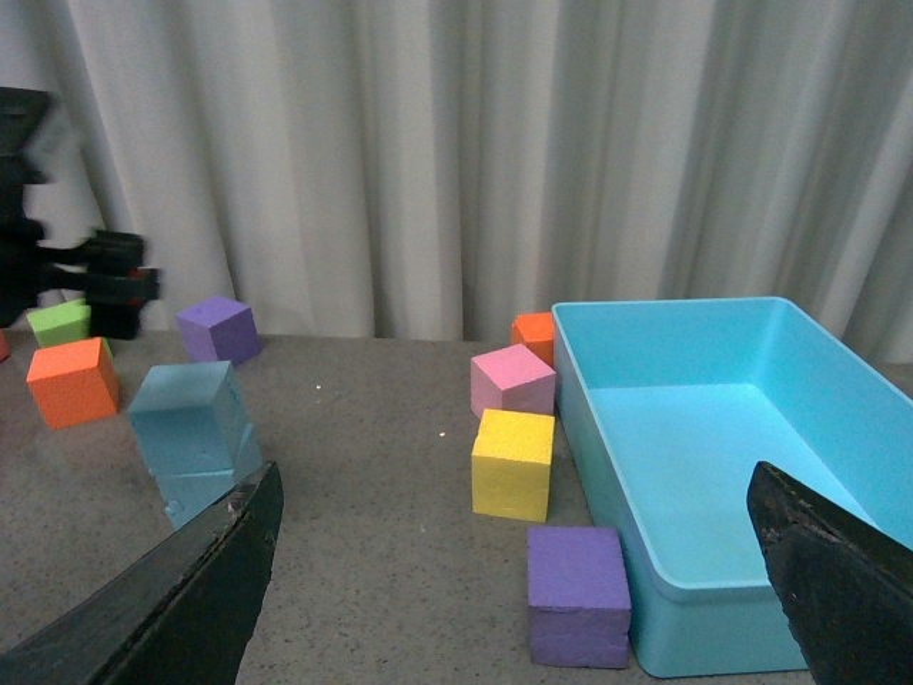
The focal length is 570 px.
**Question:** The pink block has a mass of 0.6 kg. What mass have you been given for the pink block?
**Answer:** The pink block's mass is given as 0.6 kg.

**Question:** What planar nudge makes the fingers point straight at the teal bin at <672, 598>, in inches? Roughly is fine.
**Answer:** Right by 4 in, down by 7 in.

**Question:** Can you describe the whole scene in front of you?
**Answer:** I see a speckled grey-brown surface with colourful blocks scattered on it, including purple, yellow, pink, orange, green and blue-grey ones, and an empty light blue bin on the right. Pale grey curtains hang behind, and a blurry black mechanical device reaches in from the left. Two dark gripper fingers show at the lower edges of my view.

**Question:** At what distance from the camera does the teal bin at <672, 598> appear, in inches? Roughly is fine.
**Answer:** 12 in.

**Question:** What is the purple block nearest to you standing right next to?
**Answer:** The light blue bin.

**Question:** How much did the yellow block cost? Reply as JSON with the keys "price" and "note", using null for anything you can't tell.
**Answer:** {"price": null, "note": "I can't tell the price of the yellow block from the photo."}

